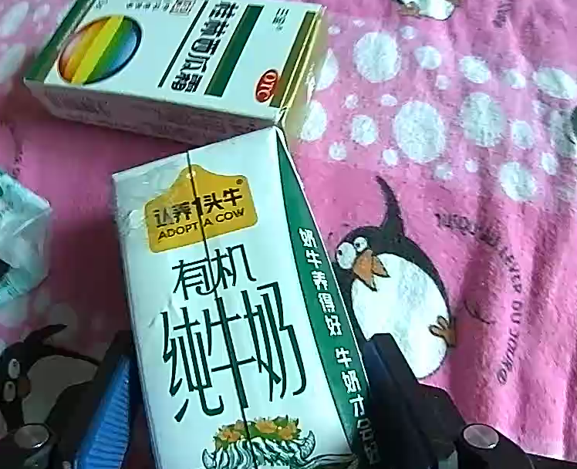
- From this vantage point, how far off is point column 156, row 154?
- Approx. 165 mm
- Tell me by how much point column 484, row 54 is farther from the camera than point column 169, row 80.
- Approx. 24 mm
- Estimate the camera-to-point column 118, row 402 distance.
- Approx. 90 mm
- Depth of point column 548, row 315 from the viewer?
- Approx. 130 mm
